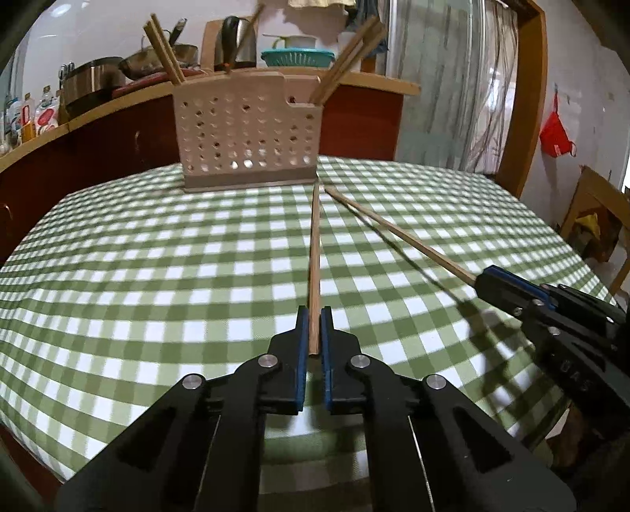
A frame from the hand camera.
### The point at 226,271 or the point at 316,456, farther from camera? Answer in a sentence.
The point at 226,271 is further.

### Distance of the point at 285,460 from the lens? Answer in centimetres. Tell me briefly.
Roughly 7.8 centimeters.

### Taking the point at 299,128 as the closer one, how much farther is the point at 171,132? Answer in centimetres. Tell me briefly.
By about 26.3 centimeters.

### The point at 297,338: less than 5 centimeters from camera?
no

### What is the direct line distance between the point at 285,460 and the point at 299,128? Answer in centimetres. Tell me briefly.
About 30.3 centimeters.

### Depth estimate for the point at 405,229, please. Answer in centimetres. Tell me briefly.
Close to 23.6 centimeters.

